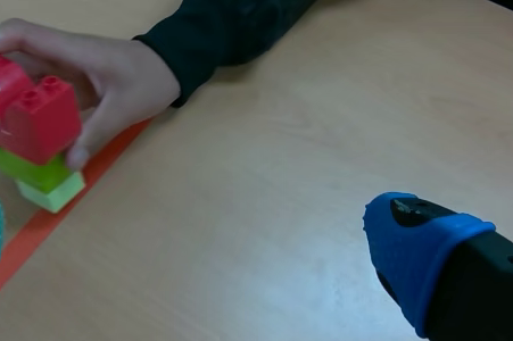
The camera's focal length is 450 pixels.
- Width across the small red block seen at <41, 121>, please.
A) 5.3 cm B) 8.7 cm
- A) 5.3 cm
